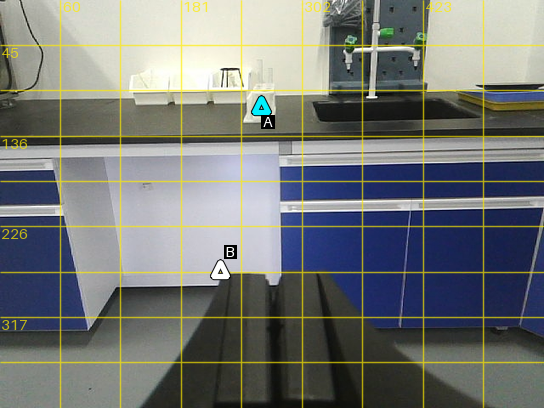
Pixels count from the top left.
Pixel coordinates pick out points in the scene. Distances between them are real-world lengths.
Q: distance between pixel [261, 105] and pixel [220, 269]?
2.5 feet

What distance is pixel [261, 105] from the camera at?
4.3 feet

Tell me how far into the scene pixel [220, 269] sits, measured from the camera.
5.7 feet

